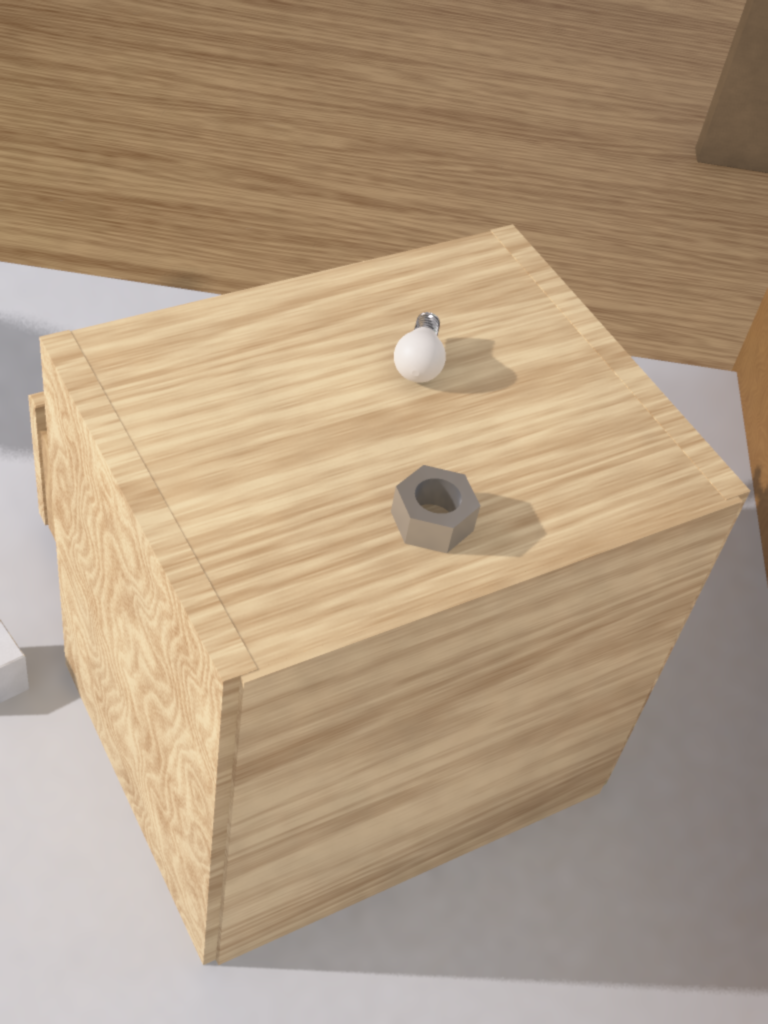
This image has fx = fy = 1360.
Query: Checking: how far is the bulb at (421, 350) from my camera right now? A rough figure will do.
Result: 631 mm
Query: Checking: how far is the nut at (442, 495) from my camera right now? A rough figure will do.
Result: 593 mm
Query: Along the camera's optical axis, how much farther is point (0, 1) than point (647, 514)? A rough figure will do.
Result: 2149 mm
Query: Is it point (185, 893) or point (415, 555) that's closer to the camera?
Result: point (415, 555)
Query: Estimate the camera's range to point (281, 924). A rough figure will do.
Result: 724 mm
